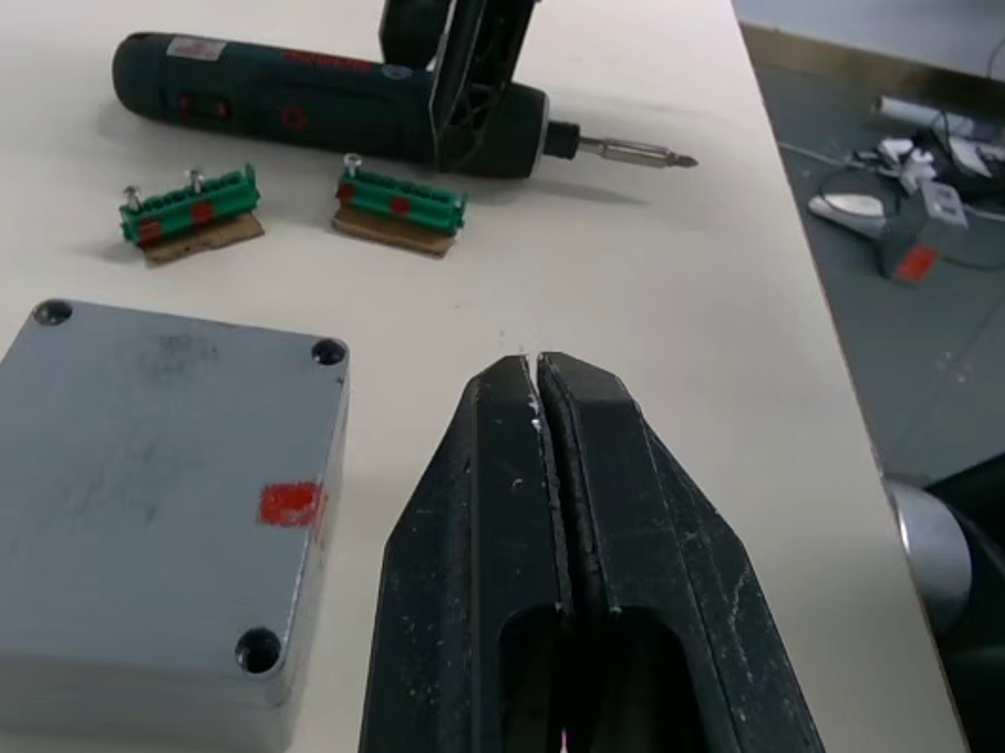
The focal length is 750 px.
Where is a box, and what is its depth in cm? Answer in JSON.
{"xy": [112, 492], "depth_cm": 13.8}
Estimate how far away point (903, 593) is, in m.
0.218
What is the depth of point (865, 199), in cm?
135.2
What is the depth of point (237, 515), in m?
0.139
